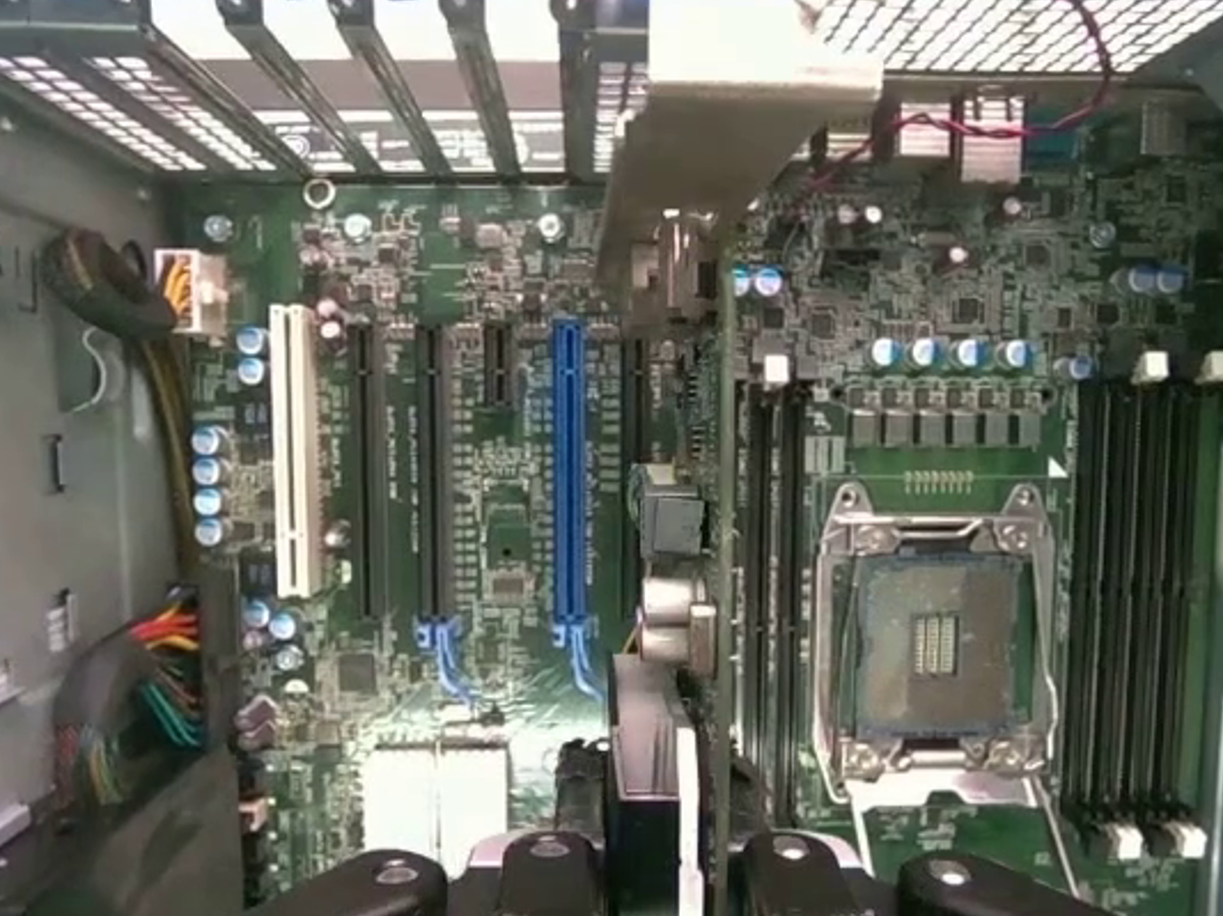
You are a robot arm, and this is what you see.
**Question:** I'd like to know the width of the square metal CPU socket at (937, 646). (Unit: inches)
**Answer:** Around 2.1 in, I'd say.

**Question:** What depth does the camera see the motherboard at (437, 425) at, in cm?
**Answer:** Looks like 27.6 cm.

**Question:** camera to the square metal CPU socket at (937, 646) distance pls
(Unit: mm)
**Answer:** 286 mm, roughly.

